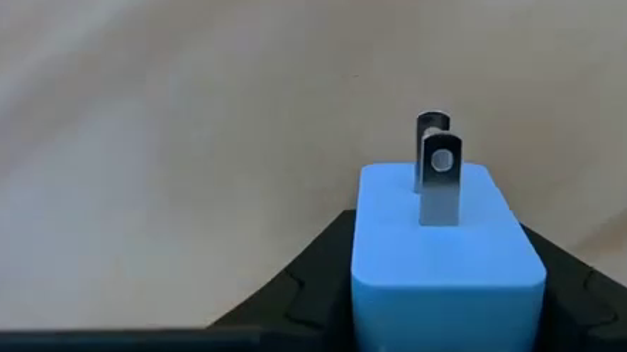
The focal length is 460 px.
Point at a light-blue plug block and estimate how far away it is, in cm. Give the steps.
Position in the image: (447, 280)
Opposite edges: (352, 283), (544, 283)
Size in pixels = 544 - 352 = 192 px
Physical size ~ 2.6 cm
Distance from the camera = focal length * physical size / size in pixels = 460 * 2.6 / 192 = 6.2 cm
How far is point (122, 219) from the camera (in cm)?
10.6
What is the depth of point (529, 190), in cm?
10.7
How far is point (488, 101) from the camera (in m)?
0.101
